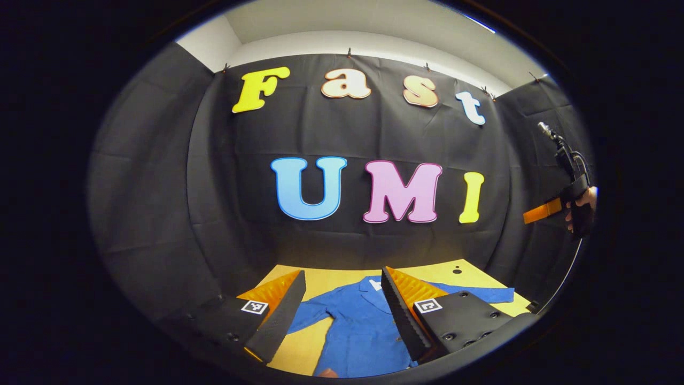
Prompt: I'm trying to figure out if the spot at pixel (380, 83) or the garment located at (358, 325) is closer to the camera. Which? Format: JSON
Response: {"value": "garment located at (358, 325)"}

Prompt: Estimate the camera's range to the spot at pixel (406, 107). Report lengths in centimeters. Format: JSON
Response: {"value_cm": 64.7}

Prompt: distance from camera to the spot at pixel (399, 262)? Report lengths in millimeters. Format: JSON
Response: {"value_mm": 777}

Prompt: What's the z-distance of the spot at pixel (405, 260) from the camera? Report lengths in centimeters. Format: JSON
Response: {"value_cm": 77.4}

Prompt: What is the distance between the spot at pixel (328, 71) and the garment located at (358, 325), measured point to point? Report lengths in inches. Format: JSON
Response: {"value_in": 47.1}

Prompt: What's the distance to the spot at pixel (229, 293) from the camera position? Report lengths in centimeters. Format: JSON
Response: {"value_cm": 65.0}

